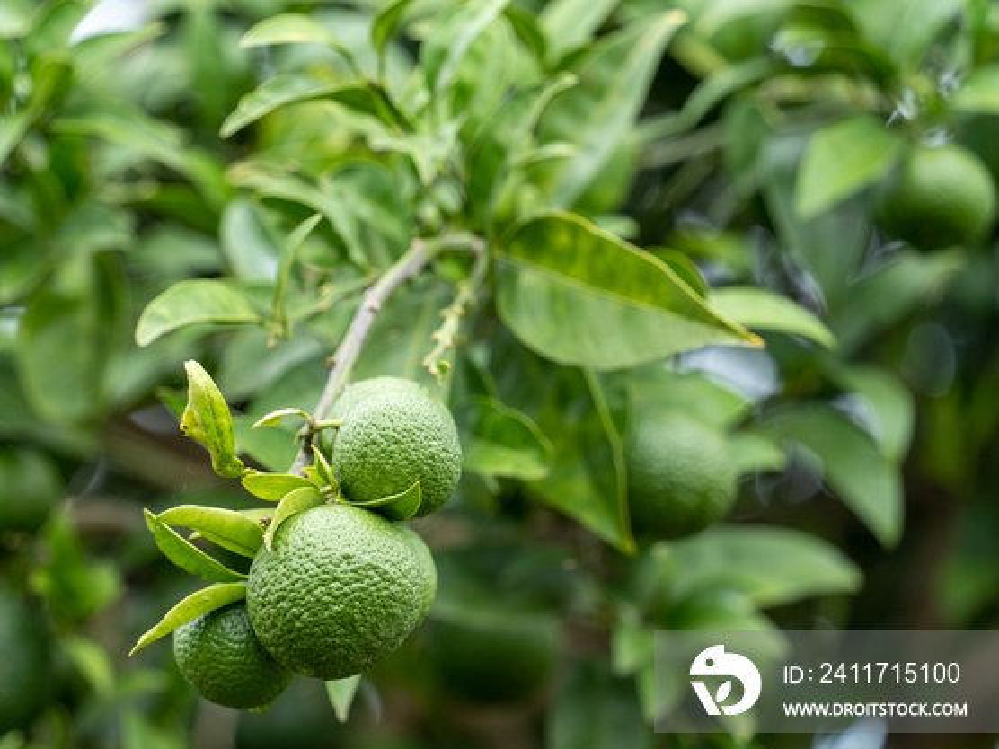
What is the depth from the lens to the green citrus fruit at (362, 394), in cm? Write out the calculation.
Opposite edges: (318, 444), (417, 382)
True span parallel to the image plane ≈ 3.1 cm
Span in pixels = √((417 - 318)² + (444 - 382)²) = 117 px
Focal length ≈ 2440 px
Depth = focal length · true span / span in pixels = 2440 · 3.1 / 117 = 64.6 cm
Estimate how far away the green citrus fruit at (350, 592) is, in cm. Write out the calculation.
Opposite edges: (246, 592), (432, 592)
True span parallel to the image plane ≈ 4.8 cm
Span in pixels = 432 - 246 = 186 px
Depth = focal length · true span / span in pixels = 2440 · 4.8 / 186 = 63.0 cm
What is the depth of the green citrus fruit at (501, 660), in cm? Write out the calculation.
Opposite edges: (429, 650), (558, 650)
True span parallel to the image plane ≈ 4.6 cm
Span in pixels = 558 - 429 = 129 px
Depth = focal length · true span / span in pixels = 2440 · 4.6 / 129 = 87.0 cm
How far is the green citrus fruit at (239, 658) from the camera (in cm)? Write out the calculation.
Opposite edges: (199, 617), (262, 711)
True span parallel to the image plane ≈ 2.9 cm
Span in pixels = √((262 - 199)² + (711 - 617)²) = 113 px
Depth = focal length · true span / span in pixels = 2440 · 2.9 / 113 = 62.6 cm
